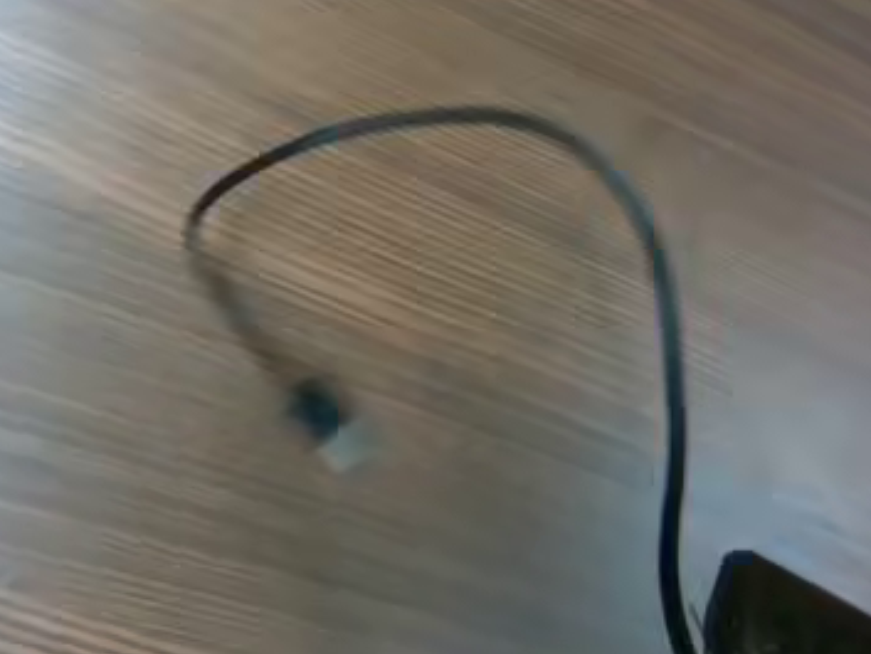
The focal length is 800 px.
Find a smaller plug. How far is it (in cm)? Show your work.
Location: (319, 405)
Edge pixels: (301, 383), (357, 462)
Apparent span = sqrt((357 - 301)^2 + (462 - 383)^2) = 97 px
Actual span: about 3.2 cm
Depth = focal length * actual span / apparent span = 800 * 3.2 / 97 = 26.4 cm
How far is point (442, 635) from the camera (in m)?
0.272
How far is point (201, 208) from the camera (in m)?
0.241
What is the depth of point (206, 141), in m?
0.238
